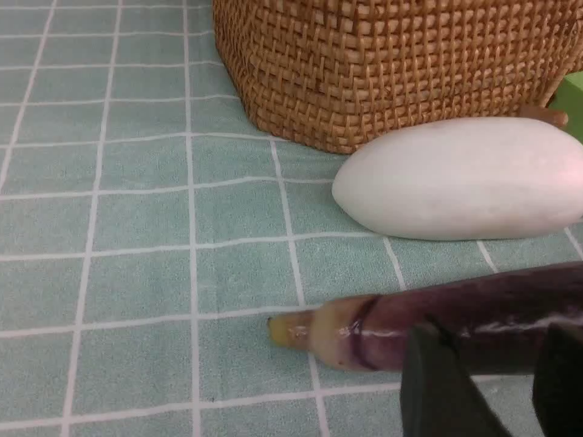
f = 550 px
Q: Q: distance between the spot at (514, 91) and the eggplant located at (526, 298)? Round it.
A: approx 16cm
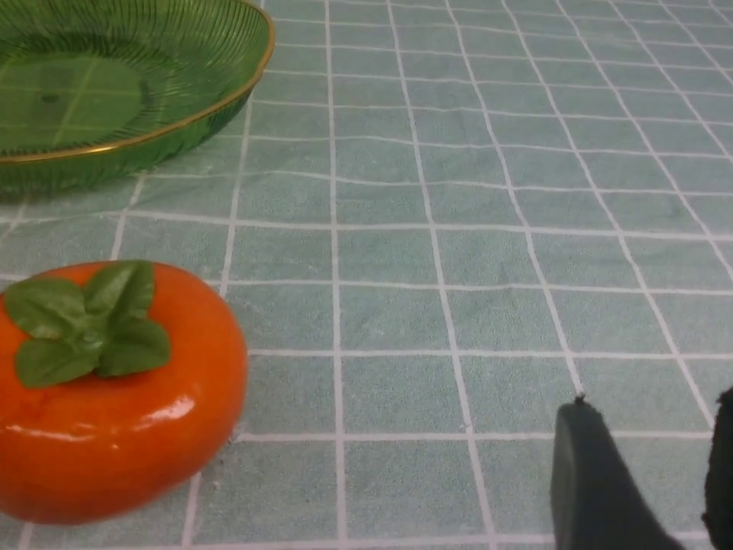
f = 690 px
Q: Q: distance between the spot at (254, 319) and the spot at (4, 295)? Round it.
A: approx 10cm
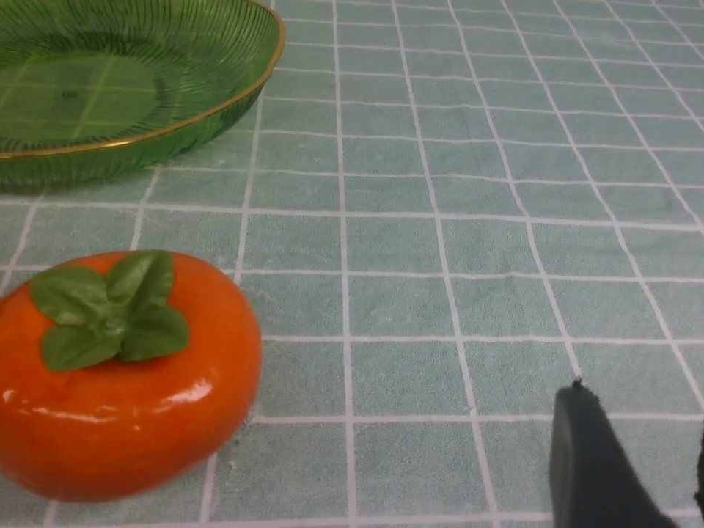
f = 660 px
Q: Q: distance between the plate located at (77, 81) and the persimmon located at (108, 410)? Round it.
A: approx 29cm
